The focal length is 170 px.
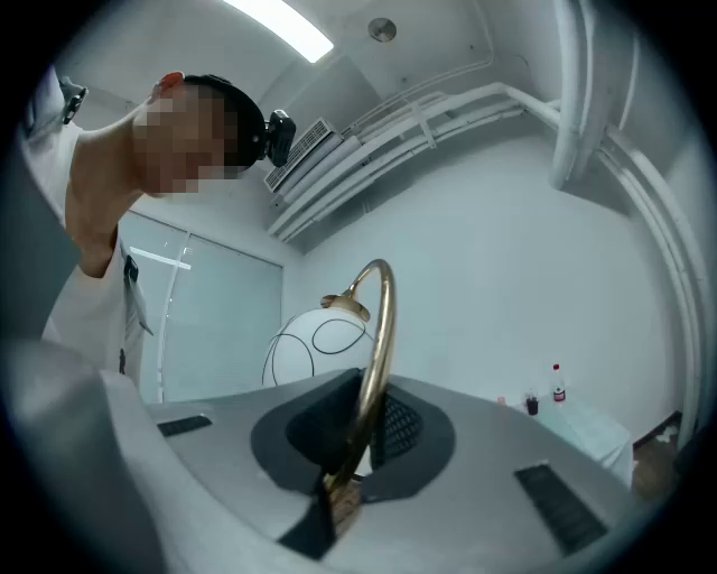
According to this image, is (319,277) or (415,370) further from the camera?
(319,277)

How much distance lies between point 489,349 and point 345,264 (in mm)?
1458

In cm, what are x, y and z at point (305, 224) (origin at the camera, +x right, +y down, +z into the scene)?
(-66.8, -72.1, 197.3)

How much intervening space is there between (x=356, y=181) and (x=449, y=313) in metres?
1.436

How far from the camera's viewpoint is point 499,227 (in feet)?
3.140

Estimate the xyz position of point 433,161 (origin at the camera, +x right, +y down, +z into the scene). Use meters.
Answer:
(0.759, -1.246, 1.436)

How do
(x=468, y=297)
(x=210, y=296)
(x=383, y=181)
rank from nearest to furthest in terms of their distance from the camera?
(x=468, y=297), (x=210, y=296), (x=383, y=181)

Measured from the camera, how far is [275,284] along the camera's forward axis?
1.899m

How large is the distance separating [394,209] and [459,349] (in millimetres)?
1352

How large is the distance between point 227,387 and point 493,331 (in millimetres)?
2129

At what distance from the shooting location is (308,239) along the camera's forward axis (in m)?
2.417

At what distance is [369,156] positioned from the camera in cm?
137.9

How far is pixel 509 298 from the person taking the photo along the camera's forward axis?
0.831 metres

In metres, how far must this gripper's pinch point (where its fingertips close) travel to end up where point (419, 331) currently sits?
1.142

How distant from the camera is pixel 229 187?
1687 millimetres

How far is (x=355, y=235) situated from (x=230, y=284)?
4.685 ft

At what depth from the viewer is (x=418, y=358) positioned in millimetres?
1073

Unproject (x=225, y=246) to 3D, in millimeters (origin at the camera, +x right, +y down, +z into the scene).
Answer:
(-1448, -400, 1528)

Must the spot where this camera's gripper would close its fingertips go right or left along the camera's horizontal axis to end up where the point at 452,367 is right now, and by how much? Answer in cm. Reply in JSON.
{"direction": "right", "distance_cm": 59.6}

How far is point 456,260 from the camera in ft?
3.603

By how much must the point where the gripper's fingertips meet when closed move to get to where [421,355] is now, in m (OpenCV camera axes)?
(0.436, 0.448, 0.958)

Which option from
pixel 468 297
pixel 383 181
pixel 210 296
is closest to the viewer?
pixel 468 297

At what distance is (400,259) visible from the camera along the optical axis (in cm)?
138.7

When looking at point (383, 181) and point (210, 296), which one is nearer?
point (210, 296)

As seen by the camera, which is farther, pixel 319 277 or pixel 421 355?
pixel 319 277

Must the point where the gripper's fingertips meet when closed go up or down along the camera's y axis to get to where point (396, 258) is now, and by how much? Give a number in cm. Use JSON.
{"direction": "up", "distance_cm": 26.3}

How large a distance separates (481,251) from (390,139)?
45.68 inches
